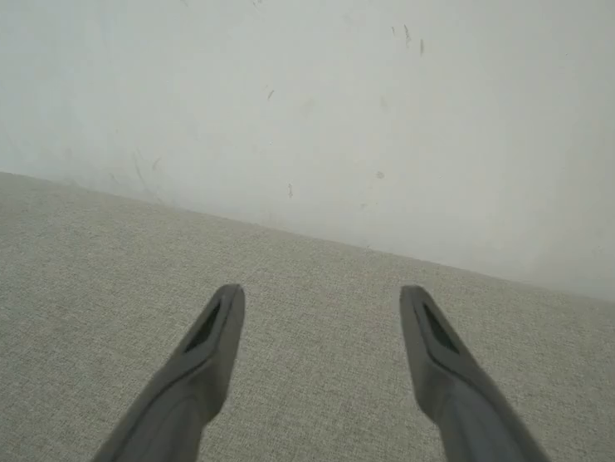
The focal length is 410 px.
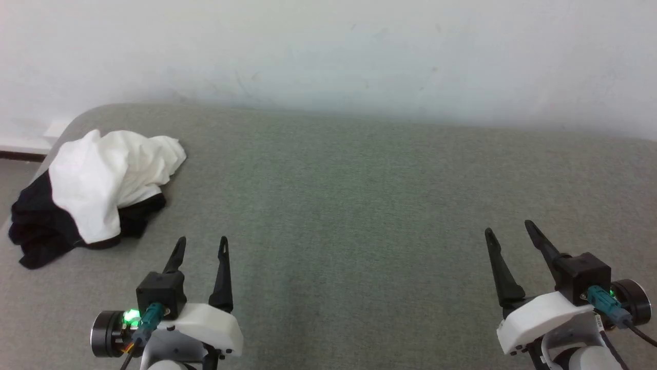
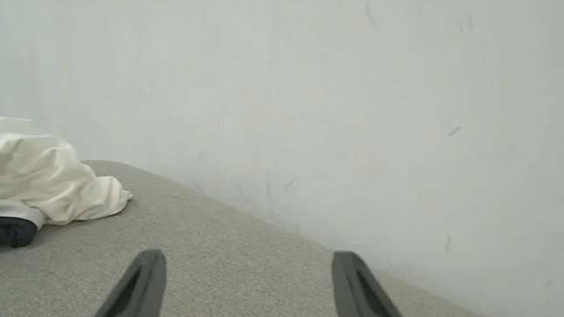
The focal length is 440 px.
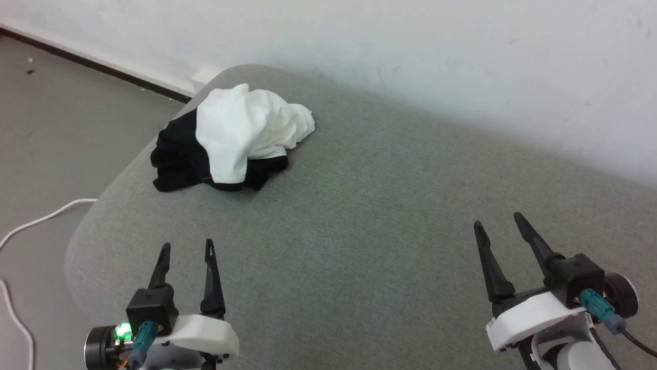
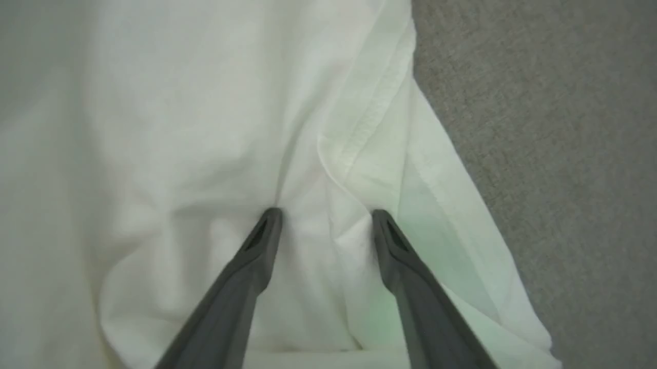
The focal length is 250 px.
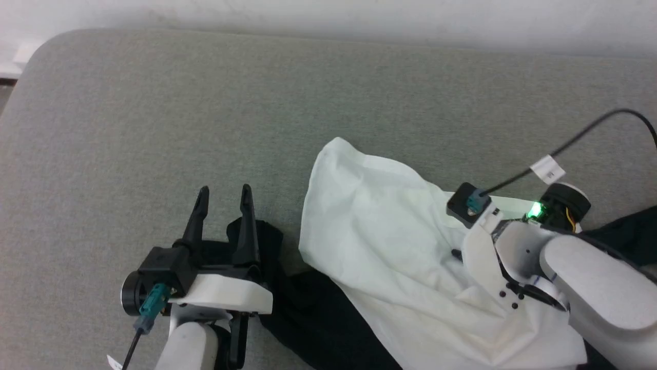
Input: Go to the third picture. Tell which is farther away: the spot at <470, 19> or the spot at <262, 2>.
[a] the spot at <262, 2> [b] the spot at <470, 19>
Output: [a] the spot at <262, 2>
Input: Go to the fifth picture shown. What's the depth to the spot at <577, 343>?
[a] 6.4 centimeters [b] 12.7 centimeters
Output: [b] 12.7 centimeters
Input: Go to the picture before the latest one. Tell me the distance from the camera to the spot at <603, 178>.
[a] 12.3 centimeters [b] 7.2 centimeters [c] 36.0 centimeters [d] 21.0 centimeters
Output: [a] 12.3 centimeters
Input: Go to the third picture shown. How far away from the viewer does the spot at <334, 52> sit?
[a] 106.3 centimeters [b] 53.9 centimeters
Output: [b] 53.9 centimeters
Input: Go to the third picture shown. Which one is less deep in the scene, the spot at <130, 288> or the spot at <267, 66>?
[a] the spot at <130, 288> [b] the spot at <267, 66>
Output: [a] the spot at <130, 288>
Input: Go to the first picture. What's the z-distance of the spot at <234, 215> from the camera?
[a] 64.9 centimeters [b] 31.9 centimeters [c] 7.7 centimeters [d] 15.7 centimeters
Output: [a] 64.9 centimeters
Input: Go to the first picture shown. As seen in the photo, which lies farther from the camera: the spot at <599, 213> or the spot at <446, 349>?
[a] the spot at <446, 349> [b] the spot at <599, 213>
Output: [b] the spot at <599, 213>
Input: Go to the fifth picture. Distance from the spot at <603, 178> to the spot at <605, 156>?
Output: 1.1 centimeters.
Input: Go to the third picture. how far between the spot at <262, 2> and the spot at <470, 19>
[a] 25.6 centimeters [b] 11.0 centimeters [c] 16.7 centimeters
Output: [a] 25.6 centimeters
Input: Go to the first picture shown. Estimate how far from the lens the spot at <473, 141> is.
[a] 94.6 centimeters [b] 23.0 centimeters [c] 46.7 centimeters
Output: [c] 46.7 centimeters
